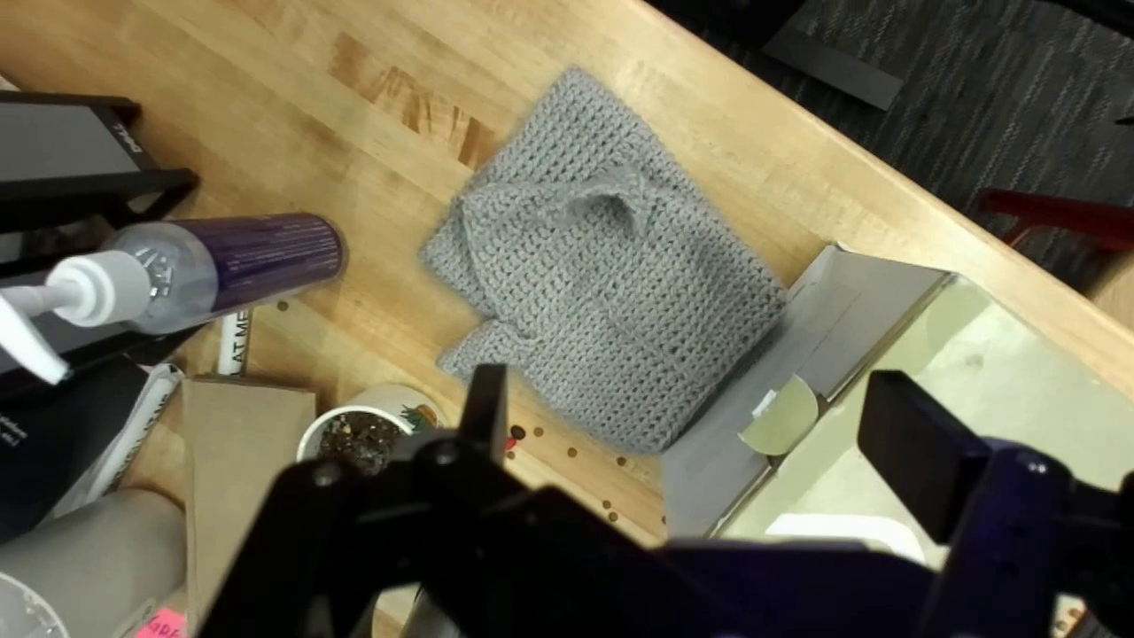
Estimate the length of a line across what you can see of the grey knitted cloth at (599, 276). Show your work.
True span ~ 14.7 cm
Endpoints: (520, 369), (686, 175)
Apparent span = sqrt((686 - 520)**2 + (369 - 175)**2) = 255 px
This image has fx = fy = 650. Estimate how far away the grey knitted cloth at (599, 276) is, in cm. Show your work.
Depth = focal length * true span / apparent span = 650 * 14.7 / 255 = 37.5 cm
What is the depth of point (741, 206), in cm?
37.4
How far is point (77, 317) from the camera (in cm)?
23.8
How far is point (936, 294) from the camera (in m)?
0.224
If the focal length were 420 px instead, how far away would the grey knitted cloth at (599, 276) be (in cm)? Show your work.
Depth = focal length * true span / apparent span = 420 * 14.7 / 255 = 24.2 cm
